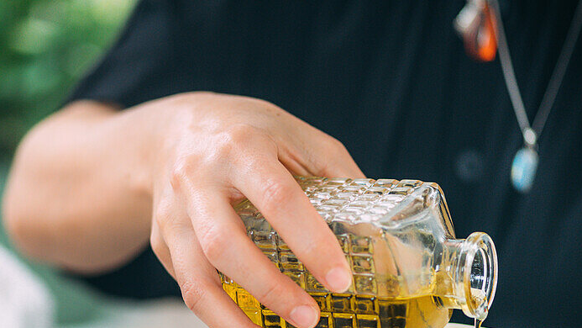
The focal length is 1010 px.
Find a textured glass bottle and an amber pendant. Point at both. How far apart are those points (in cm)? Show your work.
Textured glass bottle: pixel (381, 268), depth ≈ 40.9 cm
Amber pendant: pixel (478, 27), depth ≈ 55.6 cm
Offset in the image plane ≈ 15.2 cm
Depth offset = 55.6 - 40.9 = 14.7 cm
Distance = sqrt(offset in the image plane^2 + depth offset^2) = sqrt(15.2^2 + 14.7^2) = 21.1 cm
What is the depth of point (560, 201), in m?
0.547
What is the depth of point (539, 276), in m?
0.533
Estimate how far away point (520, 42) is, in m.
0.565
